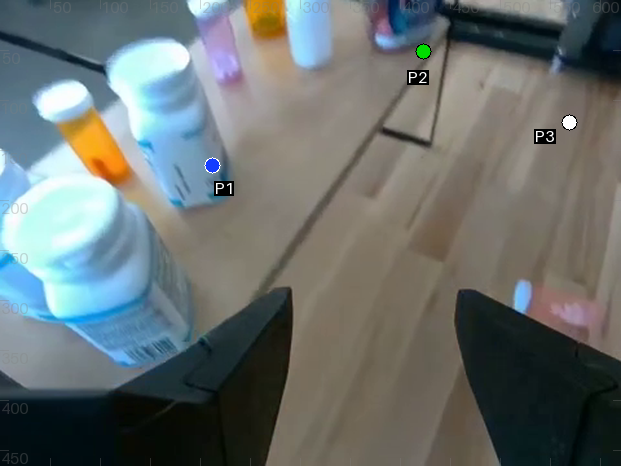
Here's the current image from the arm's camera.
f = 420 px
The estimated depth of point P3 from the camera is 48.1 centimeters.
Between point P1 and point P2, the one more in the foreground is point P1.
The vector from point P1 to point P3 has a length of 45.0 centimeters.
